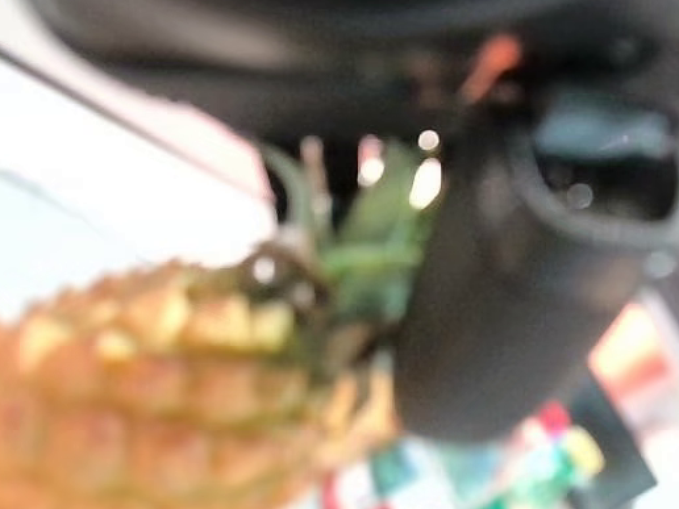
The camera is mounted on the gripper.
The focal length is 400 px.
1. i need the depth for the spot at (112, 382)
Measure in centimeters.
About 9.8 cm from the camera.
